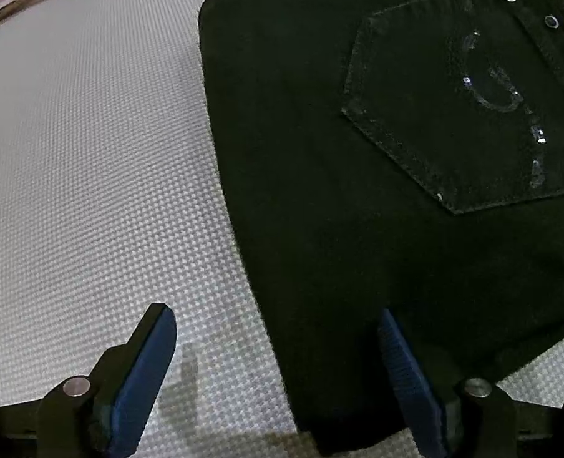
Guess how far point (303,286) is from the lens. -> 13 cm.
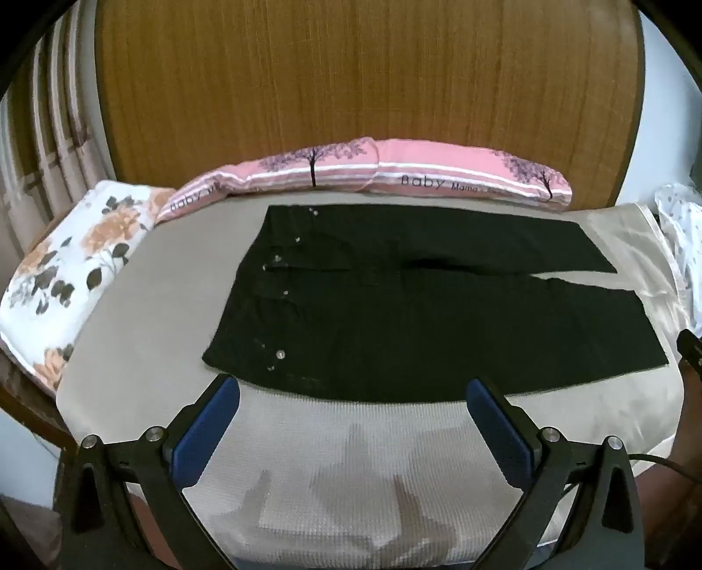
Guess how far point (545,156) is from the lens. -> 59 cm.
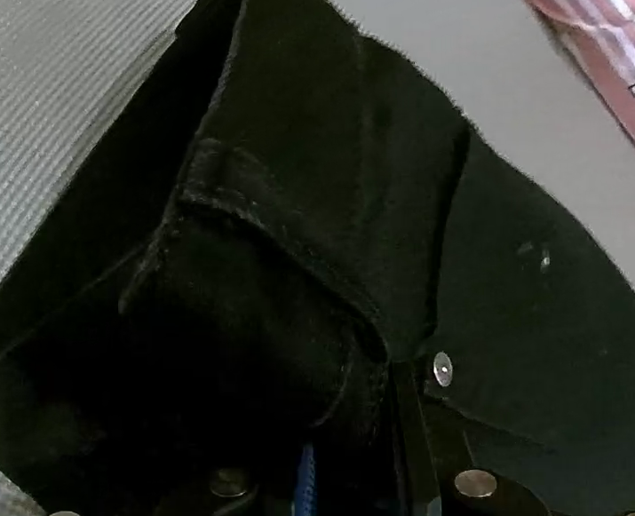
Guess how far point (117,30) is from the lens. -> 19 cm.
